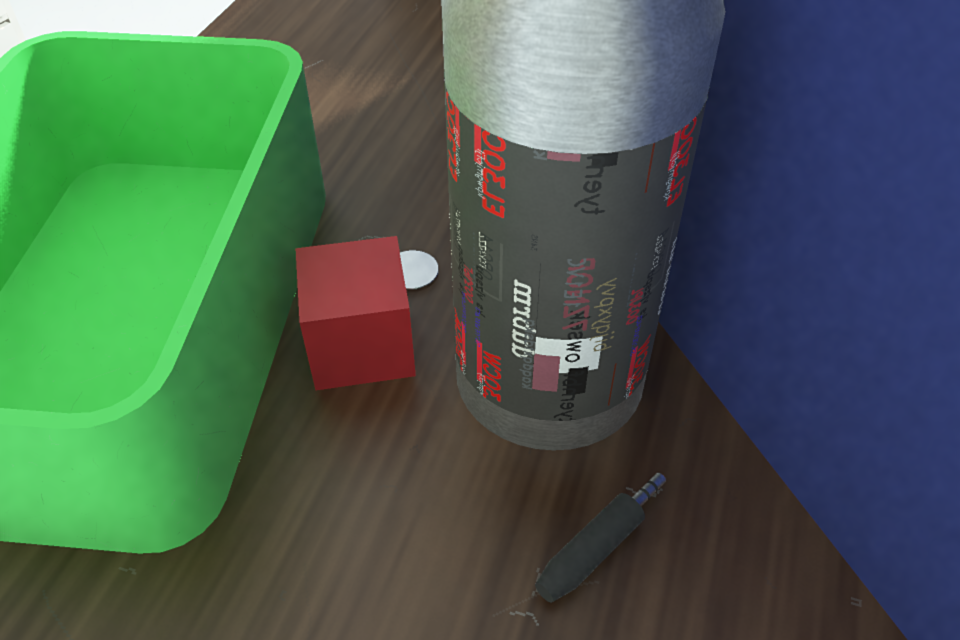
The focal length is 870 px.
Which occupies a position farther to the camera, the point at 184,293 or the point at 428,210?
the point at 428,210

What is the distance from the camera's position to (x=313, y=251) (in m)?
0.271

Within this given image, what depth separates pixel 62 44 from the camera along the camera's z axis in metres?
0.310

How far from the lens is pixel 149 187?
0.338 meters

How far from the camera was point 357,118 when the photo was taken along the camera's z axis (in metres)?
0.374

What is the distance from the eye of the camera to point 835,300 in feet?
0.676

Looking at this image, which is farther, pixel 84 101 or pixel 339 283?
pixel 84 101

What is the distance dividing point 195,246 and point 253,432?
8.7 centimetres

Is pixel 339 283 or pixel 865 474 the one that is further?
pixel 339 283

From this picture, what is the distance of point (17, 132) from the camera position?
0.998 feet

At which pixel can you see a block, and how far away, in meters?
[354,312], 0.254 meters

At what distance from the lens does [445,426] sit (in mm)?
265

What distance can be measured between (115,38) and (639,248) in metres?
0.213

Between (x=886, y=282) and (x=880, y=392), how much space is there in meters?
0.028

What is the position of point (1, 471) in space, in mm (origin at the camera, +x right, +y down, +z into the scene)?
(-116, 37, 211)

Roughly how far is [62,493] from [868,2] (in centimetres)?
21.4

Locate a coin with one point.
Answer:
(418, 270)

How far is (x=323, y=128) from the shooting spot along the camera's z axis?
0.369 meters

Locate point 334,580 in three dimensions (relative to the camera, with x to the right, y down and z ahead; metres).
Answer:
(-0.039, 0.070, 0.231)
